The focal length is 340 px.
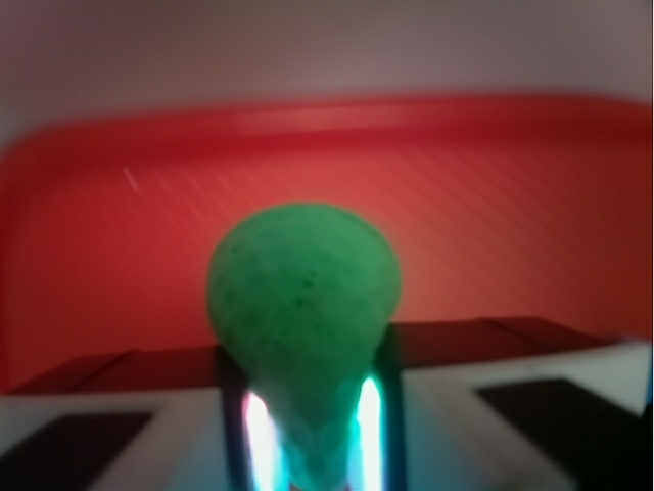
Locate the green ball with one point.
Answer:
[301, 322]

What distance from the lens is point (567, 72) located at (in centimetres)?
13.6

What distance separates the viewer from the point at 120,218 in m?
0.134

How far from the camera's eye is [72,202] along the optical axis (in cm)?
13.2

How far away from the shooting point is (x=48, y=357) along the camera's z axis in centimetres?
13.0

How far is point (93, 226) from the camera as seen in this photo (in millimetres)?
133

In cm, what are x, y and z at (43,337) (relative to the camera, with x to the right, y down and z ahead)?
(-11.0, 3.6, 13.0)

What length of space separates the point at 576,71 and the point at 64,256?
0.233 m

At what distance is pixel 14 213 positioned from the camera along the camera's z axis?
0.129m

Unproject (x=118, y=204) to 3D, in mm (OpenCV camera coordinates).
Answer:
(-78, -19, 134)

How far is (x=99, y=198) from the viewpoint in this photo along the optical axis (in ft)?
0.438

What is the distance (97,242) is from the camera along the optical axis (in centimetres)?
13.3

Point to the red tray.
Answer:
[510,205]
